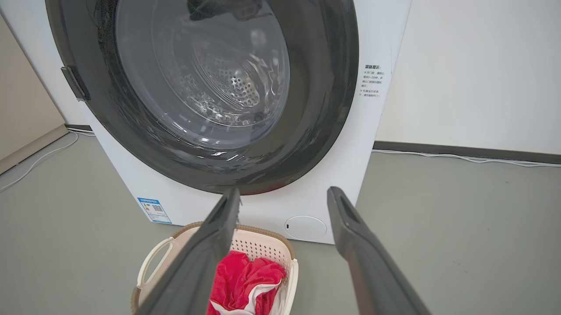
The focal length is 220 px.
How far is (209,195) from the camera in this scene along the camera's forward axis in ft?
1.921

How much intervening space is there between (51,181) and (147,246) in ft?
2.389

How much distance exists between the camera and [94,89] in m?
0.398

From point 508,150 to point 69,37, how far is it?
1.584 meters

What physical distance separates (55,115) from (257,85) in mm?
1606

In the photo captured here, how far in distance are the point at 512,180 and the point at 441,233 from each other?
1.794 ft

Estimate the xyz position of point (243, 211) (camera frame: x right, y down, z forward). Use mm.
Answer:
(-101, 100, 595)

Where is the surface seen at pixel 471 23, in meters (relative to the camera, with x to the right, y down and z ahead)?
(0.661, -0.524, 0.707)

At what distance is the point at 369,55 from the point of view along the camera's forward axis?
1.046 feet

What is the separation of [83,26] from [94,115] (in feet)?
0.565

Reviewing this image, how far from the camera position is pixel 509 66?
772 millimetres

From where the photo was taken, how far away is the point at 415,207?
0.788 m

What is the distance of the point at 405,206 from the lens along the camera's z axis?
79.6cm

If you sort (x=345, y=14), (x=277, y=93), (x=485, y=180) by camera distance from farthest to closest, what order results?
1. (x=485, y=180)
2. (x=277, y=93)
3. (x=345, y=14)

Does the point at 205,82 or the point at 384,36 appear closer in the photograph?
the point at 384,36

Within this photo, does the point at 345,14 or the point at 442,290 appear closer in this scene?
the point at 345,14

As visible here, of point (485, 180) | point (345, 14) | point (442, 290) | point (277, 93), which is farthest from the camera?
point (485, 180)

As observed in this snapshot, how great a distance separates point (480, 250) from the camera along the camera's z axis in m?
0.640

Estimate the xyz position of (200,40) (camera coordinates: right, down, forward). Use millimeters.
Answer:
(-145, -244, 385)

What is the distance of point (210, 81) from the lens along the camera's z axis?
0.433 metres

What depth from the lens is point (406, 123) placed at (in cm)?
97.4

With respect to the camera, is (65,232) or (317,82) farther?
(65,232)

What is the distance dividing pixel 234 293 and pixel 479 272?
0.678m
